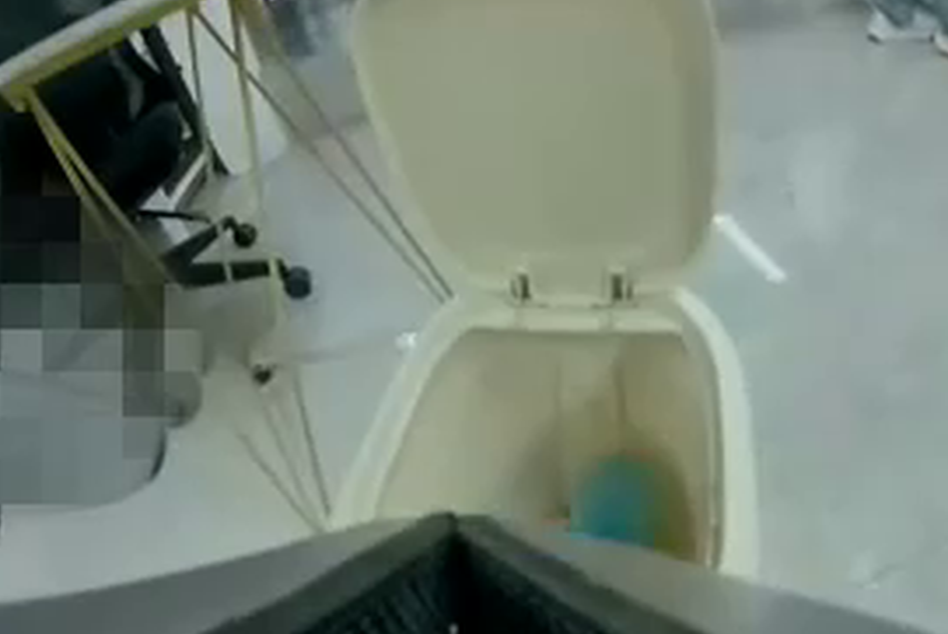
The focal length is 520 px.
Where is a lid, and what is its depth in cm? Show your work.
Location: (533, 61)
Edges: (369, 106), (715, 106)
Apparent size = 715 - 369 = 346 px
Actual size ≈ 18.6 cm
Depth = focal length × actual size / apparent size = 520 × 18.6 / 346 = 28.0 cm
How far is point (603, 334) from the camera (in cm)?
35.4
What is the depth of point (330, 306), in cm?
110.0
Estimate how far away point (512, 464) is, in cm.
44.9
